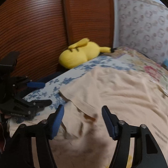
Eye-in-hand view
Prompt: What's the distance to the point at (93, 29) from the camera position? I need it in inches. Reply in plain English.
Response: I'd estimate 29.0 inches.

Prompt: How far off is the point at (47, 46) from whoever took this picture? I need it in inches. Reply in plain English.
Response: Its depth is about 23.3 inches.

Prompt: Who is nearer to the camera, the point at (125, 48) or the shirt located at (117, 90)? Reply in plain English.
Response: Should be the shirt located at (117, 90).

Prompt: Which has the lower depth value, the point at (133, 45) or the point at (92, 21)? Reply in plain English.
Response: The point at (92, 21), it seems.

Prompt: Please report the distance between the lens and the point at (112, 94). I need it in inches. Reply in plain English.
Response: 7.5 inches.

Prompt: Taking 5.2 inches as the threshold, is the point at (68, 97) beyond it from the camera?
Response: Yep.

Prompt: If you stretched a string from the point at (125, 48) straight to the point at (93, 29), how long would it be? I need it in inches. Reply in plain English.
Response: Estimated: 24.6 inches.

